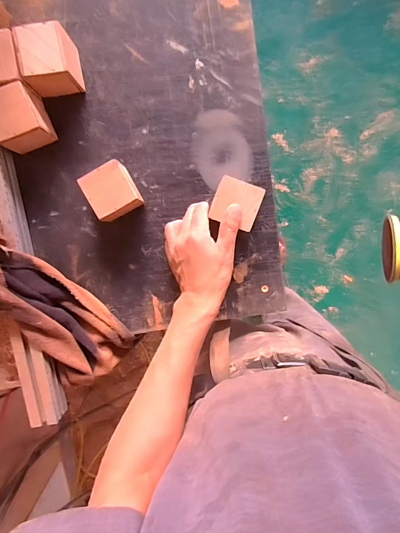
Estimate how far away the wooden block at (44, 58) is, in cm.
41.1
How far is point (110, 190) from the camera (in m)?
0.402
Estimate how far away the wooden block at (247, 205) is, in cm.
41.1
